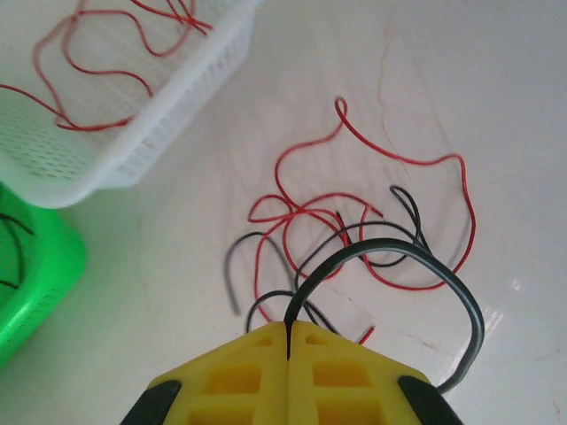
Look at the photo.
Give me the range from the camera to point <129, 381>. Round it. Estimated at 0.31m.
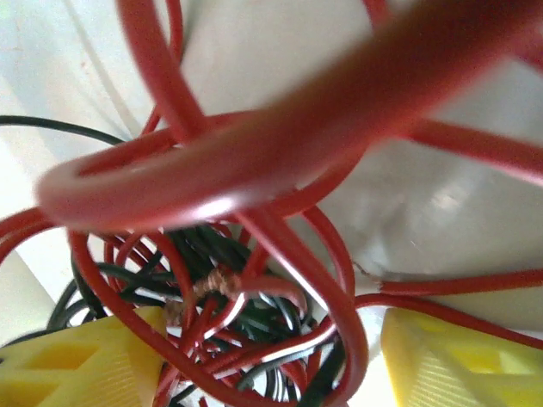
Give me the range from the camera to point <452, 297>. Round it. Estimated at 0.08m.
